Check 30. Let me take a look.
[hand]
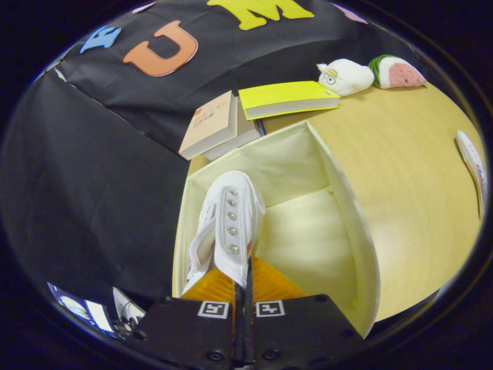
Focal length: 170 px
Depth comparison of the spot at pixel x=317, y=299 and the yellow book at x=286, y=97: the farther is the yellow book at x=286, y=97.
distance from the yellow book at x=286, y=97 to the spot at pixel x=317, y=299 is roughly 45.9 centimeters
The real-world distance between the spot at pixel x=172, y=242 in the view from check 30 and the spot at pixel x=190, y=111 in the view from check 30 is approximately 76.5 centimeters.
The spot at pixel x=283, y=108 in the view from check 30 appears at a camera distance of 37.6 centimeters.
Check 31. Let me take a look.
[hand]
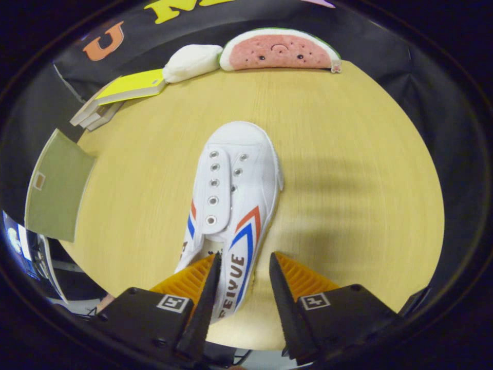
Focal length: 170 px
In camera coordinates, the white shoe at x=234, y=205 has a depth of 14.1 centimeters.
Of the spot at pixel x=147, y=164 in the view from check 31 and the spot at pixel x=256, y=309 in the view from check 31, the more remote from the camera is the spot at pixel x=147, y=164 in the view from check 31.
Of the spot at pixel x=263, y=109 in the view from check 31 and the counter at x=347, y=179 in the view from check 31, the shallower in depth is the counter at x=347, y=179 in the view from check 31.
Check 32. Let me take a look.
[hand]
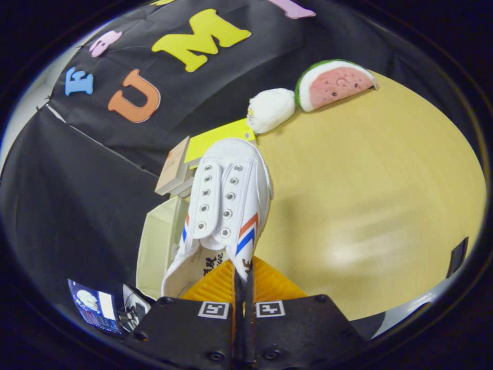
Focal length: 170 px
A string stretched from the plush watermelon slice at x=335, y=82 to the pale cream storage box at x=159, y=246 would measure 75.2 centimeters.
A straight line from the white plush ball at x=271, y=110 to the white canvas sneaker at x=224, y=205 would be 43.4 centimeters long.
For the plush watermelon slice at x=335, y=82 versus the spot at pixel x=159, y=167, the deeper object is the spot at pixel x=159, y=167.
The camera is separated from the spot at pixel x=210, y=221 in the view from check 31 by 13.5 centimeters.
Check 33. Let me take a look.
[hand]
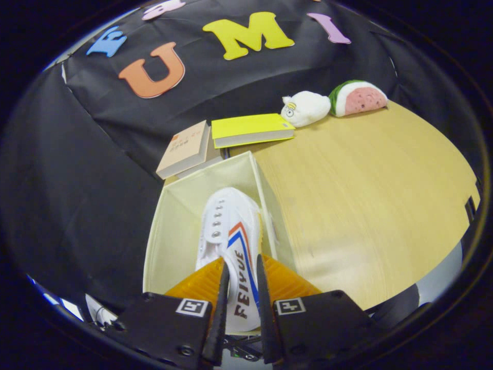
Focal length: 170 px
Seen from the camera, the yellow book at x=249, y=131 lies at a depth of 49.6 centimeters.
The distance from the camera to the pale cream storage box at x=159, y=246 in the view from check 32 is 41.6 centimeters.
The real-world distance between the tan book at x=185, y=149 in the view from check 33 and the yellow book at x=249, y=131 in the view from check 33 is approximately 21.6 centimeters.
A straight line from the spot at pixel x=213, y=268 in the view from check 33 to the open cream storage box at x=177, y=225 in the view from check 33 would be 21.1 centimeters long.
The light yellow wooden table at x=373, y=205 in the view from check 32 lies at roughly 23.0 centimeters from the camera.
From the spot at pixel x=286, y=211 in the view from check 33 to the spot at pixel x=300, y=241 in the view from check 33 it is 8.8 centimeters.
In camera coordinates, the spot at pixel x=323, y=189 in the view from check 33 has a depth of 35.5 centimeters.
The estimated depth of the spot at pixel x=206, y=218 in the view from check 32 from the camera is 13.0 centimeters.
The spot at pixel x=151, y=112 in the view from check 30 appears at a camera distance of 65.2 centimeters.
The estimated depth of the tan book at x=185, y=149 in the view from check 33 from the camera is 50.7 centimeters.
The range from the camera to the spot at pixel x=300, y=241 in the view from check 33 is 30.1 centimeters.
